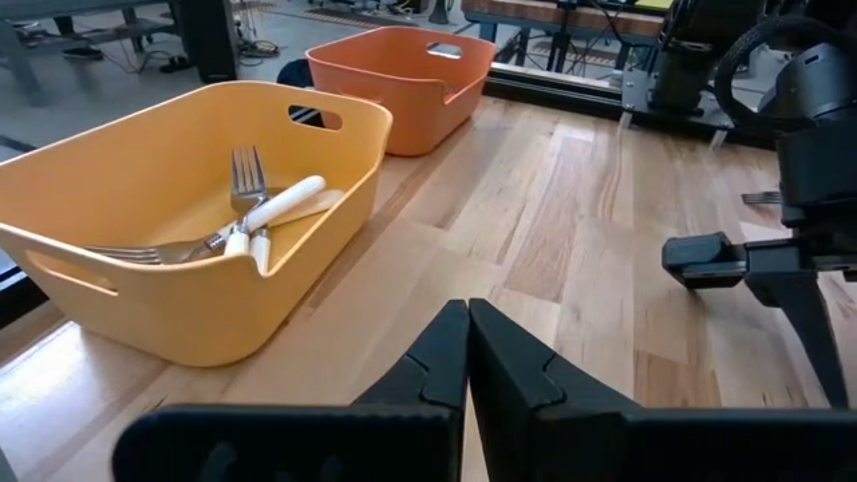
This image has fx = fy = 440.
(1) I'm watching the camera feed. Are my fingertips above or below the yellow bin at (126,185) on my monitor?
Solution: Below.
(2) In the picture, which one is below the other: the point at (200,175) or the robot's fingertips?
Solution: The robot's fingertips.
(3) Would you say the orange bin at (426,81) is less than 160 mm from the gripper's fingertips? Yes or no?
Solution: No.
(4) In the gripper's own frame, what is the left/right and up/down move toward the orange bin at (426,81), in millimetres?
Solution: Left by 16 mm / up by 61 mm.
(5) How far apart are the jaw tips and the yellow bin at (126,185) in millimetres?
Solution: 258 mm.
